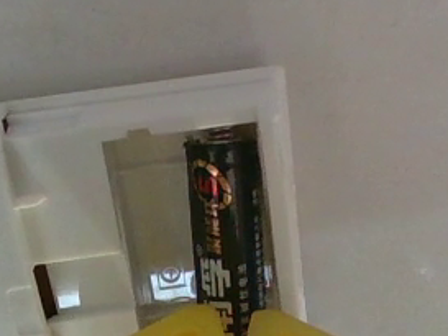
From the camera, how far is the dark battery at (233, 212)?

3.4 inches

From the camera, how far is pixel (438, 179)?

4.2 inches

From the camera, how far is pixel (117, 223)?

3.5 inches

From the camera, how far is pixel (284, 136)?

3.4 inches

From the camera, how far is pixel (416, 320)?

4.6 inches

